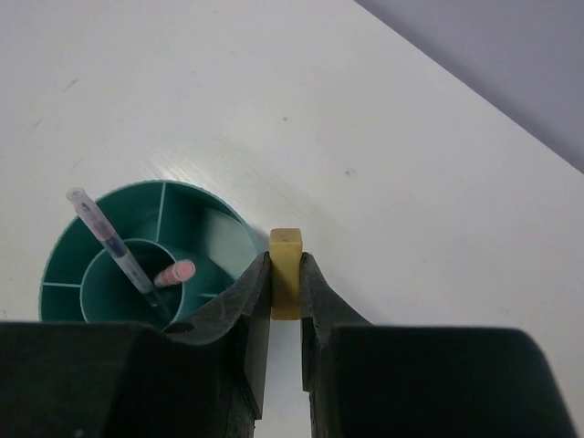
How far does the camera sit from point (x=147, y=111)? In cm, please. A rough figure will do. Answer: 35 centimeters
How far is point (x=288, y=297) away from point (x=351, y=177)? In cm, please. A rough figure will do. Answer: 21 centimeters
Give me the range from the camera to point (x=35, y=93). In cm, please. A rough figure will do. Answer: 36 centimeters
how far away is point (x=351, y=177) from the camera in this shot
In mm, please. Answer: 334 millimeters
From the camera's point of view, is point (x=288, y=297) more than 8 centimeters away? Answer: yes
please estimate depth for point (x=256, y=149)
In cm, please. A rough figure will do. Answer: 34 centimeters
